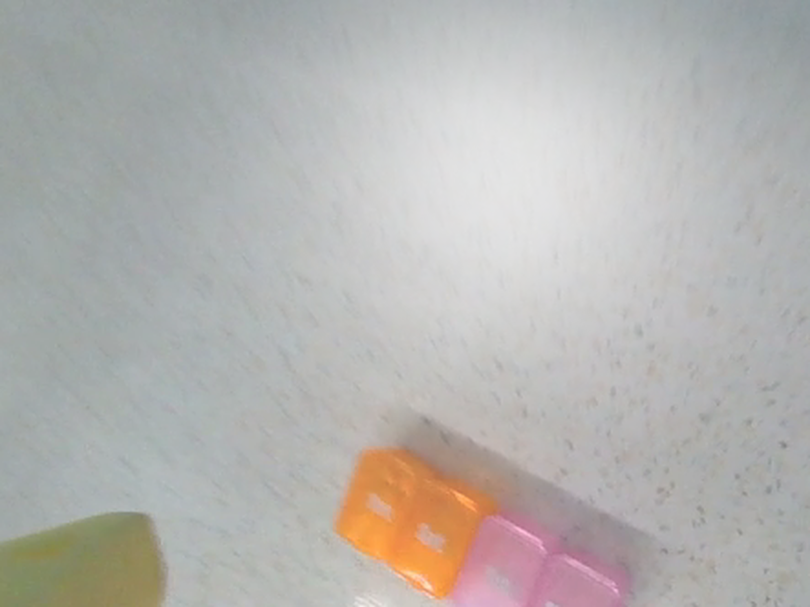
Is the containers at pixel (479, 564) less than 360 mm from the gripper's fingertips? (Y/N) Y.
